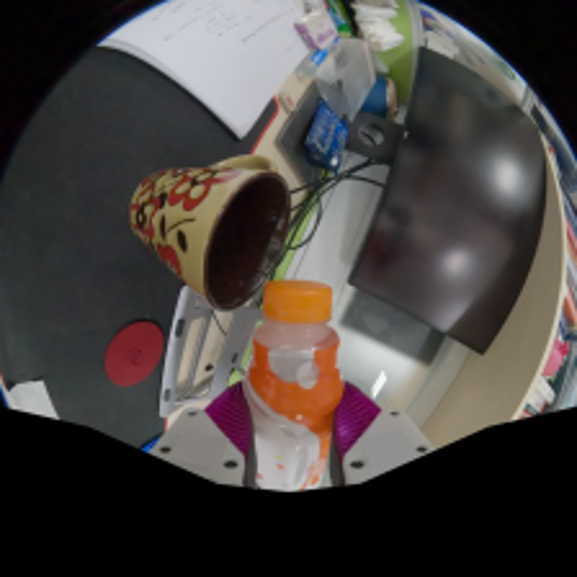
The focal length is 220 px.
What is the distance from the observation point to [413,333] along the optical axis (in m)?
0.40

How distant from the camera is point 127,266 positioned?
15.2 centimetres

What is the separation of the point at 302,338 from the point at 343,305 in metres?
0.35

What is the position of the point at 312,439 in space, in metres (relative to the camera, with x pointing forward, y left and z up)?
(0.107, -0.013, -0.087)

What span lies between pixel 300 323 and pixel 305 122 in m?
0.33

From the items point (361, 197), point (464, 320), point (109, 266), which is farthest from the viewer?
point (361, 197)

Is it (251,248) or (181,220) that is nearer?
(181,220)

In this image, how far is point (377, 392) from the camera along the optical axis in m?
0.42

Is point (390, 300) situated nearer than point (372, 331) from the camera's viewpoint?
Yes

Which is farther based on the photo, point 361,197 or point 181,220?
point 361,197

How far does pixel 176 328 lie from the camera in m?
0.24

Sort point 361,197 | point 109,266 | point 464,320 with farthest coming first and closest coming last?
point 361,197 → point 464,320 → point 109,266

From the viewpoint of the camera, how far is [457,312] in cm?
30.2

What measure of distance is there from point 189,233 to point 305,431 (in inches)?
4.61

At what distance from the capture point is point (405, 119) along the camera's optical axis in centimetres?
26.2

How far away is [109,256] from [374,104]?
0.50 m

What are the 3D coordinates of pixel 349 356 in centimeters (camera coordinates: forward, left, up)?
(43.7, -12.1, -14.3)

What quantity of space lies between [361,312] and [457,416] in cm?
30.3

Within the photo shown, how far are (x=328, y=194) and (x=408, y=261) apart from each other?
0.21 metres

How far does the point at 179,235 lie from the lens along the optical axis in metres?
0.10

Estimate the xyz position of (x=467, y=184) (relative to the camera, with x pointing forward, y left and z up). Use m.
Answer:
(0.242, -0.286, 0.166)

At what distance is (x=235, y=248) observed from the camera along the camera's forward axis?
0.556 ft

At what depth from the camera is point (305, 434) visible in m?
0.10
